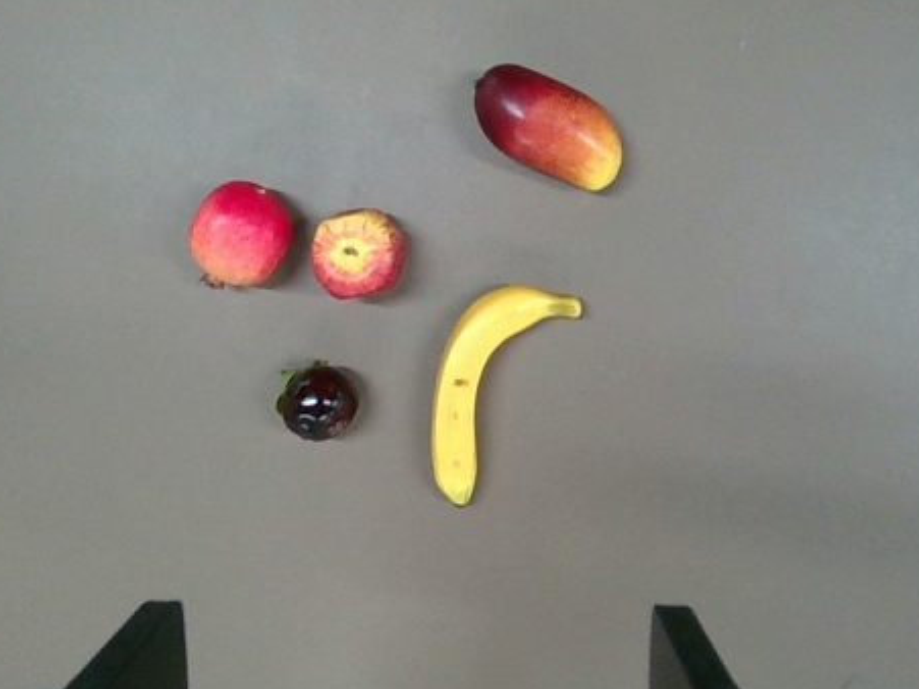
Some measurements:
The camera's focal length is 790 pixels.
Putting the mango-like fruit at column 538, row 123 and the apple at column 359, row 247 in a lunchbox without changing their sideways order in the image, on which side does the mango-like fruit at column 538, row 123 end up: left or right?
right
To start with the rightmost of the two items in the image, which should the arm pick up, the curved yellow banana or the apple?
the curved yellow banana
